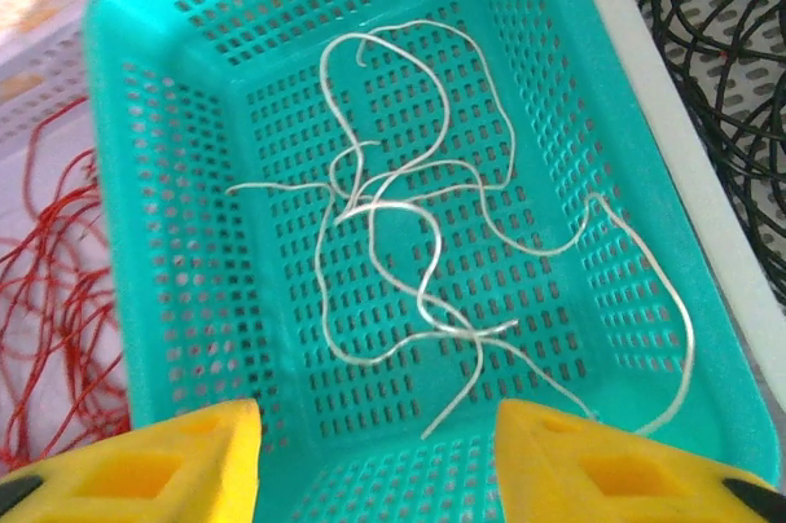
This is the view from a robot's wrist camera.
Need to align with the teal basket at pixel (209, 31): what's my horizontal and vertical correction, in m? Use signs: + is right and up.
Answer:
-0.115, +0.046
In the approach direction, what's the distance between the fingertips and the teal basket at pixel (209, 31), in m?
Answer:
0.302
